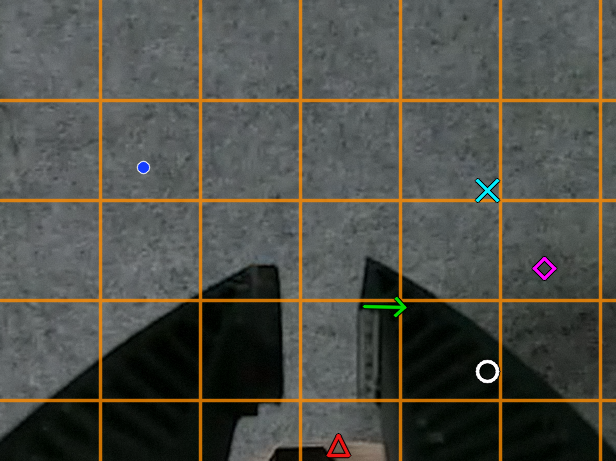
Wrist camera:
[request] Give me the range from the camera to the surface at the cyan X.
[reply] It's 22.7 centimeters away.
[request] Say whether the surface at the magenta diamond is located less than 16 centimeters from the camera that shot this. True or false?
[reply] false
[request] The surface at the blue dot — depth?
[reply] Approximately 22.7 centimeters.
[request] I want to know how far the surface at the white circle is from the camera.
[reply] The surface at the white circle sits about 10.9 centimeters away.
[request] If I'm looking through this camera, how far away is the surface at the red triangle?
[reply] The surface at the red triangle sits about 26.4 centimeters away.
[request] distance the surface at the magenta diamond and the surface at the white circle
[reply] The distance is about 13.4 centimeters.
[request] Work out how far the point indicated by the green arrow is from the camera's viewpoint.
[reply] The point indicated by the green arrow sits about 12.5 centimeters away.
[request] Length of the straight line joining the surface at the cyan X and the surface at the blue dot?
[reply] They're about 8.4 centimeters apart.
